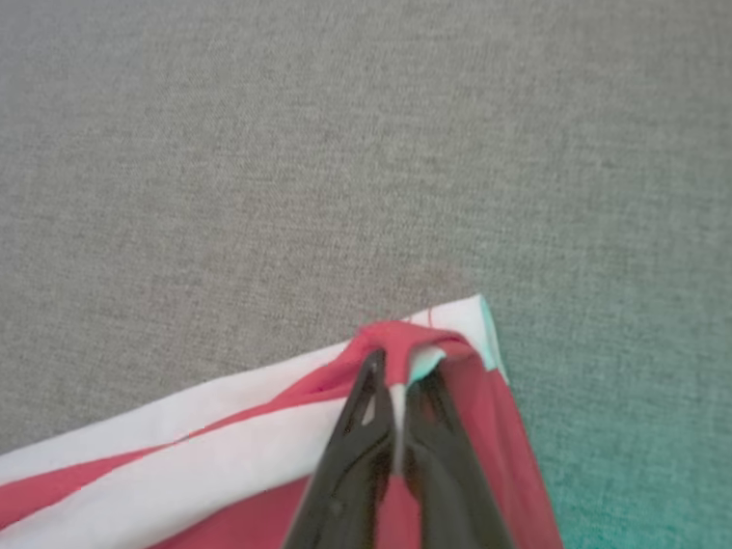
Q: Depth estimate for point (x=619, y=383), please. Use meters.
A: ~0.114 m
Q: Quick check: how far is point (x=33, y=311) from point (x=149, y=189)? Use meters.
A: ~0.063 m
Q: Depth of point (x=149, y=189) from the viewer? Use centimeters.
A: ~17.8 cm
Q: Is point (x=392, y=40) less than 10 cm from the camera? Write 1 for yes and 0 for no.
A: 0
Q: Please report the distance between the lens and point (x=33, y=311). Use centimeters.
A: ~18.2 cm
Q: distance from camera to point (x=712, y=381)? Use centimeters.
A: ~10.7 cm
